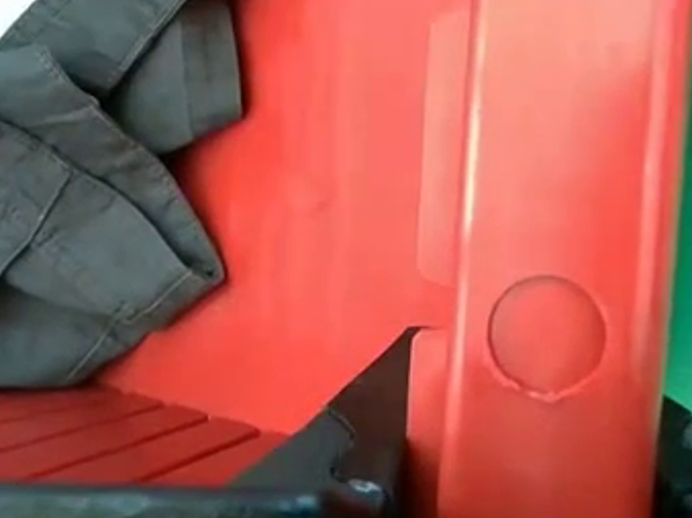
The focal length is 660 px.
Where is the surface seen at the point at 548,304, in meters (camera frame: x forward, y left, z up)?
(0.059, -0.019, -0.004)

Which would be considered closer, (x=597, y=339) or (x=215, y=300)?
(x=597, y=339)

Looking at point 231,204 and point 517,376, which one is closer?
point 517,376

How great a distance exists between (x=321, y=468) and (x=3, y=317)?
274 millimetres

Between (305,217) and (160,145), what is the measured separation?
68 mm

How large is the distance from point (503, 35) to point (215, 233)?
25.0 centimetres

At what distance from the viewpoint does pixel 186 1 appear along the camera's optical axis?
0.867ft

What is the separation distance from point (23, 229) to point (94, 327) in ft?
0.18

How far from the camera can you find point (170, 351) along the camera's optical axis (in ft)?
1.01

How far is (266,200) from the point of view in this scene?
0.939ft

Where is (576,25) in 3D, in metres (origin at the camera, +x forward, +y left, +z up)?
(0.058, -0.021, 0.021)

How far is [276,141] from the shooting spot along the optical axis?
0.28 m

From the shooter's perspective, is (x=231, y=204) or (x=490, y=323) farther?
(x=231, y=204)

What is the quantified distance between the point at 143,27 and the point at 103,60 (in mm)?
20

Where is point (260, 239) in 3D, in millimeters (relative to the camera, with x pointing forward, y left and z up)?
(287, 36, 8)

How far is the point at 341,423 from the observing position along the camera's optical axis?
0.239 feet

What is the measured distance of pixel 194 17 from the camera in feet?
0.89

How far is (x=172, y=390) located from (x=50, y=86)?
0.450 ft

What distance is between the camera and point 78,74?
0.26m

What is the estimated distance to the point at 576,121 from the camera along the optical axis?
58 millimetres

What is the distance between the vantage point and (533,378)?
0.06 m
